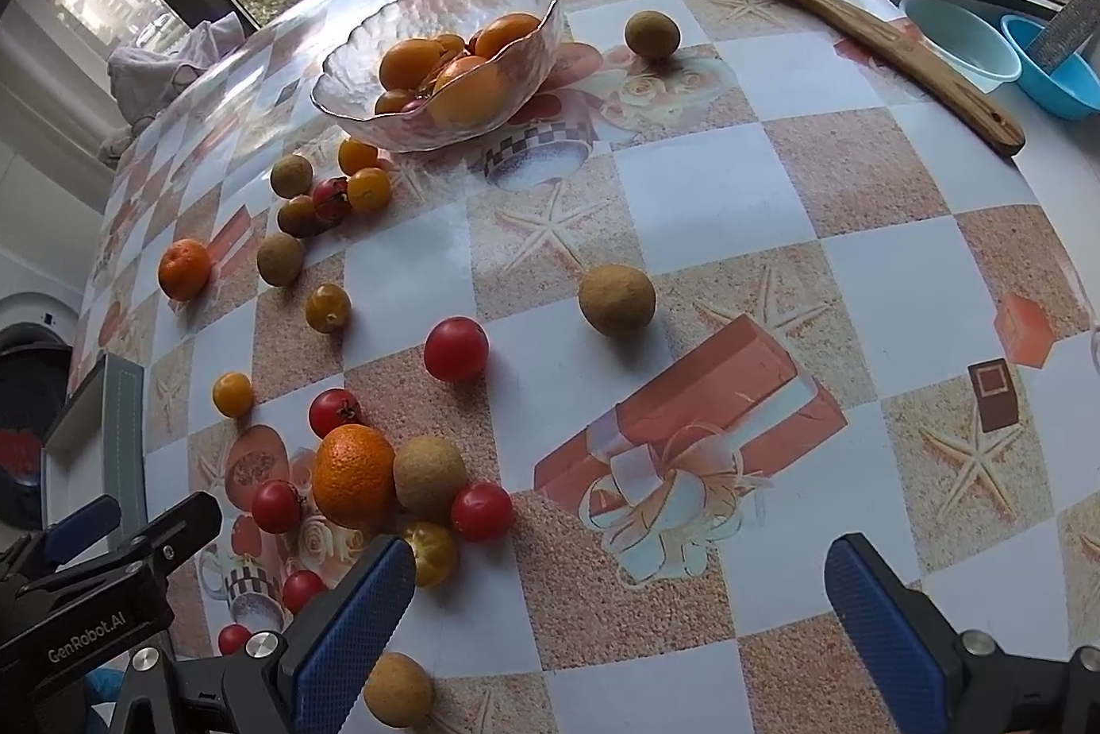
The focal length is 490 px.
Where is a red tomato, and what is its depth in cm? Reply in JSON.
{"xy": [455, 350], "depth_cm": 15.8}
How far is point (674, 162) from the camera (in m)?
0.181
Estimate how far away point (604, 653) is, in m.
0.146
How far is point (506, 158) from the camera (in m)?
0.195
